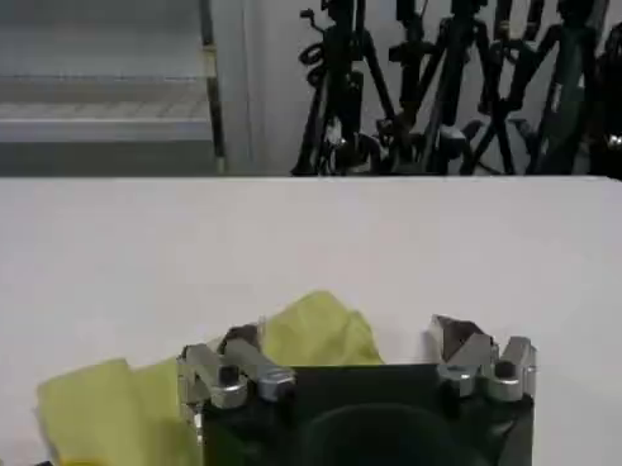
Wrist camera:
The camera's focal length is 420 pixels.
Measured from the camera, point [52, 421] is 188 millimetres away.
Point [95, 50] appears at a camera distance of 1099 millimetres.
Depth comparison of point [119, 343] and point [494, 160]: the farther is point [494, 160].
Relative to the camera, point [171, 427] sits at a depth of 186 millimetres.
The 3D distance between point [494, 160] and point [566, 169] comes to 231 millimetres.
